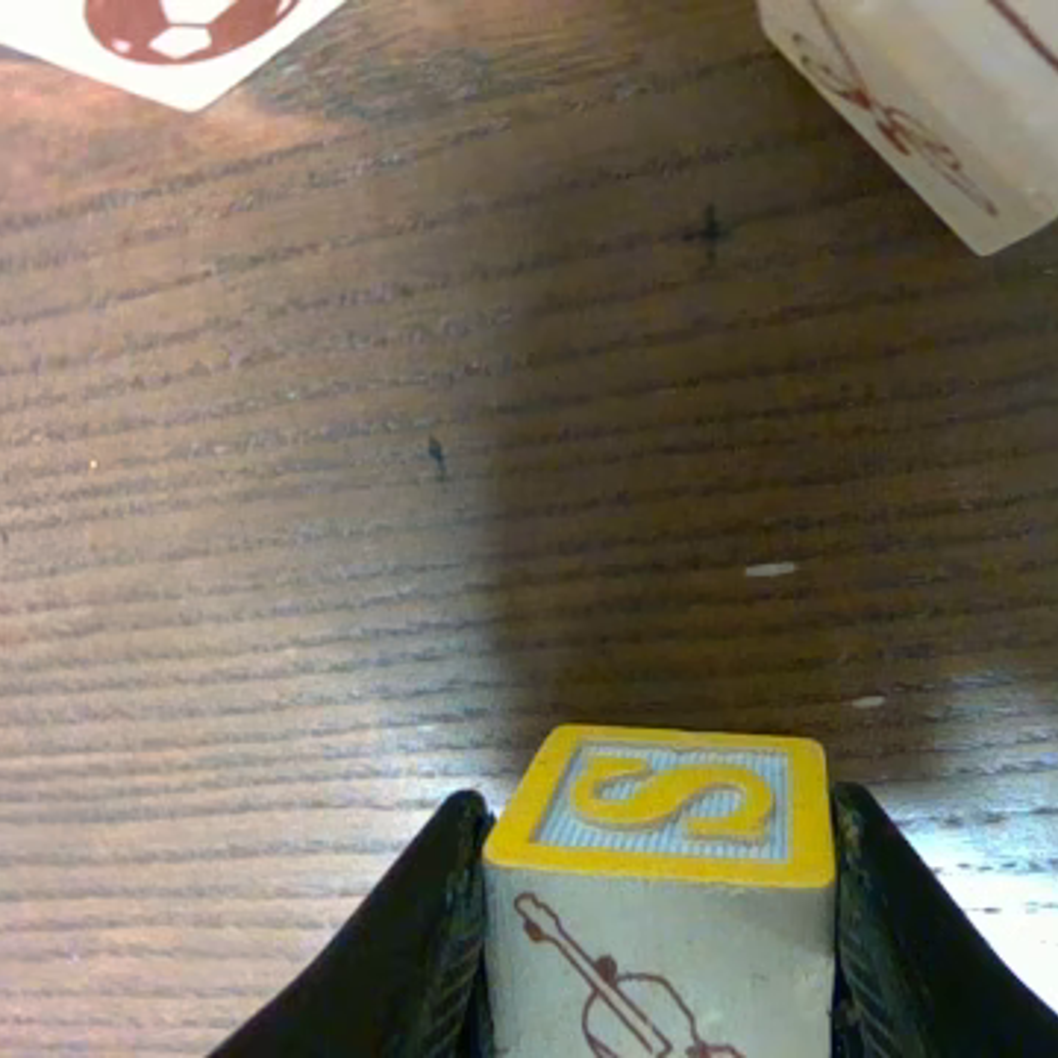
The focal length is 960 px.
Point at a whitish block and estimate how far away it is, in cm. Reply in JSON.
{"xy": [662, 847], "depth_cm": 8.0}
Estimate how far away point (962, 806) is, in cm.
10.3
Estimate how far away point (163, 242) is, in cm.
10.7
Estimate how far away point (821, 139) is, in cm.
9.3
